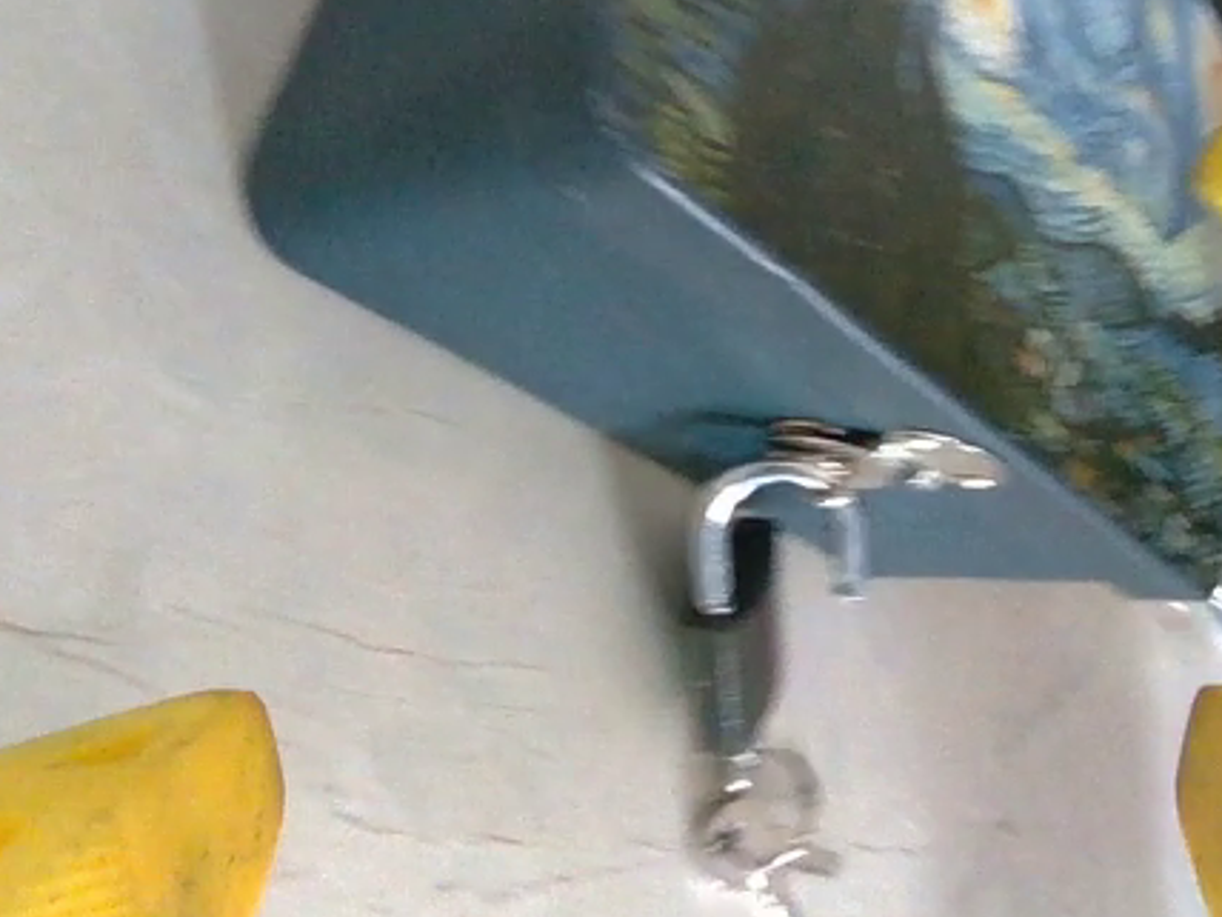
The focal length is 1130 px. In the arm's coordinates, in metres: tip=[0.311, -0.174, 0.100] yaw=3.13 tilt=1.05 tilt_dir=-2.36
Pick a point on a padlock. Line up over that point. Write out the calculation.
Padlock: at (735, 655)
Going straight down, the gripper lands at: (228, 692)
Error right in the image ≈ 0.083 m
Error up in the image ≈ 0.000 m
Image right, in the arm's axes = (cos(yaw), sin(yaw)) = (cos(3.13), sin(3.13)) = (-1.000, 0.012)
Image up, in the arm's axes = (-sin(yaw), cos(yaw)) = (-0.012, -1.000)
Move = error right * image right + error up * image up = 0.083 * (-1.000, 0.012) + 0.000 * (-0.012, -1.000) = (-0.083, 0.001) m
Target = tip + move = (0.311, -0.174) + (-0.083, 0.001) = (0.228, -0.173) m
Distance to move = sqrt((-0.083)^2 + 0.001^2) = 0.083 m
Already lined up (within 0.02 m)? 0.083 >= 0.02, so no
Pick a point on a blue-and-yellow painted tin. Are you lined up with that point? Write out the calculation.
Blue-and-yellow painted tin: at (678, 12)
Going straight down, the gripper lands at: (228, 692)
Error right in the image ≈ 0.000 m
Error up in the image ≈ 0.068 m
Image right, in the arm's axes = (cos(yaw), sin(yaw)) = (cos(3.13), sin(3.13)) = (-1.000, 0.012)
Image up, in the arm's axes = (-sin(yaw), cos(yaw)) = (-0.012, -1.000)
Move = error right * image right + error up * image up = 0.000 * (-1.000, 0.012) + 0.068 * (-0.012, -1.000) = (-0.001, -0.068) m
Target = tip + move = (0.311, -0.174) + (-0.001, -0.068) = (0.310, -0.242) m
Distance to move = sqrt((-0.001)^2 + (-0.068)^2) = 0.068 m
Lined up (within 0.02 m)? 0.068 >= 0.02, so no
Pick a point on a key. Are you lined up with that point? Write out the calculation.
Key: at (763, 855)
Going straight down, the gripper lands at: (228, 692)
Error right in the image ≈ 0.109 m
Error up in the image ≈ -0.039 m
Image right, in the arm's axes = (cos(yaw), sin(yaw)) = (cos(3.13), sin(3.13)) = (-1.000, 0.012)
Image up, in the arm's axes = (-sin(yaw), cos(yaw)) = (-0.012, -1.000)
Move = error right * image right + error up * image up = 0.109 * (-1.000, 0.012) + (-0.039) * (-0.012, -1.000) = (-0.109, 0.040) m
Target = tip + move = (0.311, -0.174) + (-0.109, 0.040) = (0.202, -0.134) m
Distance to move = sqrt((-0.109)^2 + 0.040^2) = 0.116 m
Lined up (within 0.02 m)? 0.116 >= 0.02, so no
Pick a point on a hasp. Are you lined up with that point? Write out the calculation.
Hasp: at (900, 469)
Going straight down, the gripper lands at: (228, 692)
Error right in the image ≈ 0.069 m
Error up in the image ≈ 0.029 m
Image right, in the arm's axes = (cos(yaw), sin(yaw)) = (cos(3.13), sin(3.13)) = (-1.000, 0.012)
Image up, in the arm's axes = (-sin(yaw), cos(yaw)) = (-0.012, -1.000)
Move = error right * image right + error up * image up = 0.069 * (-1.000, 0.012) + 0.029 * (-0.012, -1.000) = (-0.069, -0.028) m
Target = tip + move = (0.311, -0.174) + (-0.069, -0.028) = (0.242, -0.202) m
Distance to move = sqrt((-0.069)^2 + (-0.028)^2) = 0.074 m
Lined up (within 0.02 m)? 0.074 >= 0.02, so no
